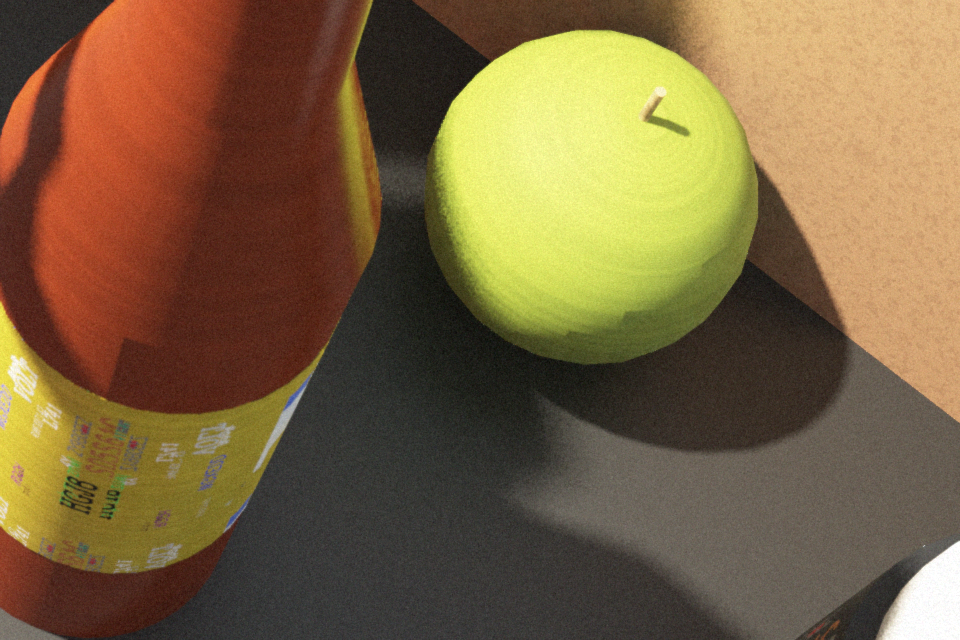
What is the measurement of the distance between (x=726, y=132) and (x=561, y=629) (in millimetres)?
115

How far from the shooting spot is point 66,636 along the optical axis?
42.3 cm

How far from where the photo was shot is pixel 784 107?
47.0cm

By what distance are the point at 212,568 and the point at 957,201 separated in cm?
18.3

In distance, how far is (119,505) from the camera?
1.180 ft

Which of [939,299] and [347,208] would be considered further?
[939,299]

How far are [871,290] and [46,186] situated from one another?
9.95 inches

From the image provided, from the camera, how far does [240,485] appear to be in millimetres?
373

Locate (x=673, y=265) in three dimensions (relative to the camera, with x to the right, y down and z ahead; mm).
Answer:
(41, -12, 437)

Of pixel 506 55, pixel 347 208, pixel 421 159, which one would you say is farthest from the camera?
pixel 421 159

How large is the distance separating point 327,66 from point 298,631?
195 mm

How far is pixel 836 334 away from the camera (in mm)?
512

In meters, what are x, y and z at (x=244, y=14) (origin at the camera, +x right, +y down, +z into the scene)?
(-0.029, -0.038, 0.257)

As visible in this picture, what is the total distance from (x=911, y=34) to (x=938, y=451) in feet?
0.39

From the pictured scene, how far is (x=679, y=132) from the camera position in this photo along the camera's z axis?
0.44m

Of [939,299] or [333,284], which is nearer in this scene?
[333,284]

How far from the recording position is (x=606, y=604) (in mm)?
461

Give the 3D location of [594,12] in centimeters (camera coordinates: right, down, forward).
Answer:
(2.7, -7.3, 48.5)

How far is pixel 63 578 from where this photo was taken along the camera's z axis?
39.5 cm

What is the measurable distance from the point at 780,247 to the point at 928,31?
0.09 metres

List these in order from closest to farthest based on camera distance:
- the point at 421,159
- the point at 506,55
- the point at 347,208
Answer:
the point at 347,208
the point at 506,55
the point at 421,159

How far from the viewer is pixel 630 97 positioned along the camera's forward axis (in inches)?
17.24

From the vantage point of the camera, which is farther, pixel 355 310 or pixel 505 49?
pixel 505 49
